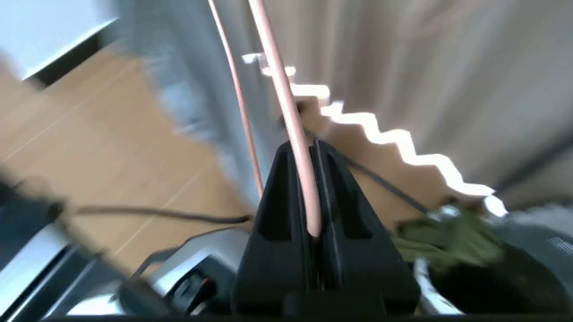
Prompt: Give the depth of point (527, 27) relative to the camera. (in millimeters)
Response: 614 millimeters

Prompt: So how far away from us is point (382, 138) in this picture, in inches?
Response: 45.9 inches

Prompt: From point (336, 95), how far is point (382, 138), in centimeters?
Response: 25.4 centimeters

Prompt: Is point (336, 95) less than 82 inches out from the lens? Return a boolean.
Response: true

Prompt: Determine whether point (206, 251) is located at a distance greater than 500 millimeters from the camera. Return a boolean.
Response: true

